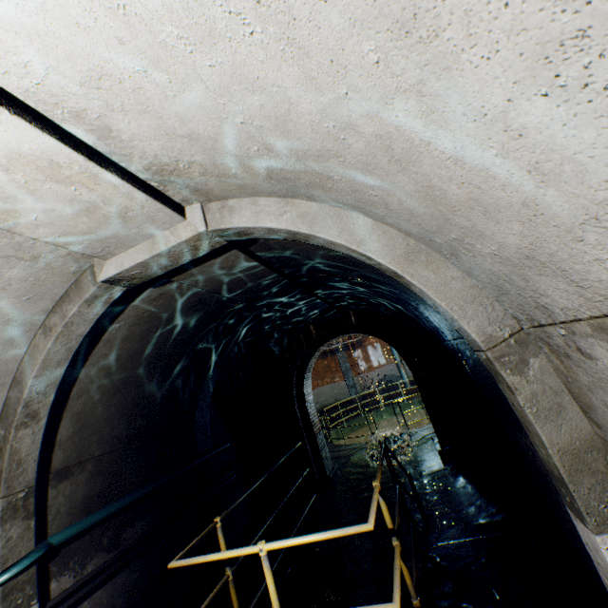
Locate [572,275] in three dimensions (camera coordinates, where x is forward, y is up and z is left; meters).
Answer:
(0.97, 0.09, -0.86)

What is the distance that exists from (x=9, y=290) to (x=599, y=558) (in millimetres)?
4023

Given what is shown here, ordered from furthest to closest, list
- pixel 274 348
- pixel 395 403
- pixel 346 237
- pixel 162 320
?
pixel 395 403
pixel 274 348
pixel 162 320
pixel 346 237

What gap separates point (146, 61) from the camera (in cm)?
115

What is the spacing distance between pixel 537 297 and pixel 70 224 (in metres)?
2.65

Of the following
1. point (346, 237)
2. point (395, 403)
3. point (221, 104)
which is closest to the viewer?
point (221, 104)

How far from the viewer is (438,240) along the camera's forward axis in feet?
5.28

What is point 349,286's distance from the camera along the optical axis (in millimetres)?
5262

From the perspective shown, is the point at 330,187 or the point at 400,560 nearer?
the point at 330,187

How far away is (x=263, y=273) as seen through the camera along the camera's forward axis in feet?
12.7

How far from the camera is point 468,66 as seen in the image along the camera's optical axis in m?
0.66

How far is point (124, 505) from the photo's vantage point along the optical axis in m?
3.64

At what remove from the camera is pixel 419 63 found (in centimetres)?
73

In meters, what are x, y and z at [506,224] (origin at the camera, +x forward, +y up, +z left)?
(1.05, 0.27, -0.70)

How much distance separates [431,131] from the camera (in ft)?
3.01

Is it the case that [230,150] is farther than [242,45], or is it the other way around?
[230,150]

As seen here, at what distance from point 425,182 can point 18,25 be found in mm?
1551

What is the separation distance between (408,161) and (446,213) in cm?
30

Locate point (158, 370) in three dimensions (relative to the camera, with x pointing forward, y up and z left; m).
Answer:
(4.38, -0.96, 2.10)

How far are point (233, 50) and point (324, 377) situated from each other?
22558 millimetres

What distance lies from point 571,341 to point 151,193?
2415mm

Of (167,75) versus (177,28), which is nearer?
(177,28)

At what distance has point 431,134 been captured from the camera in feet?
3.04
